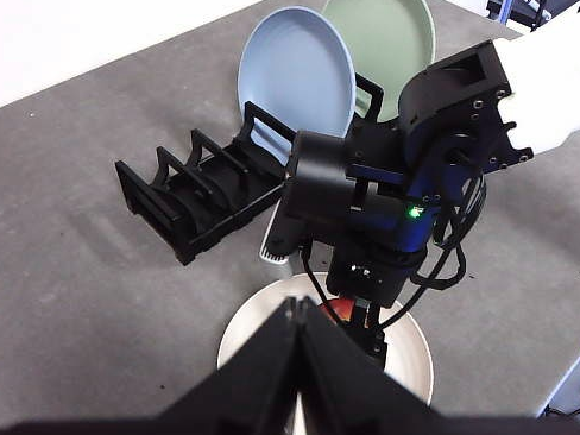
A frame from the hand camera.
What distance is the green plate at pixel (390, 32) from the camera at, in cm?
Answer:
72.6 cm
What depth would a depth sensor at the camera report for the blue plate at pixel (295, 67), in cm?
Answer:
68.2 cm
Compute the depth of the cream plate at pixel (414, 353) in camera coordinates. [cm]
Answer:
53.5 cm
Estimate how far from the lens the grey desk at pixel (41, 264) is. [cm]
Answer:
61.3 cm
